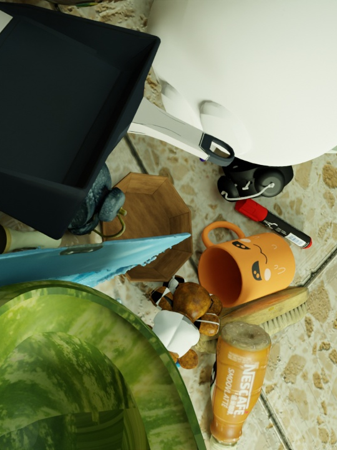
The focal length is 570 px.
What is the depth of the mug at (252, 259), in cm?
72.4
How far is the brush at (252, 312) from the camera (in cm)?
72.8
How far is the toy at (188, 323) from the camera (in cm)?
64.3
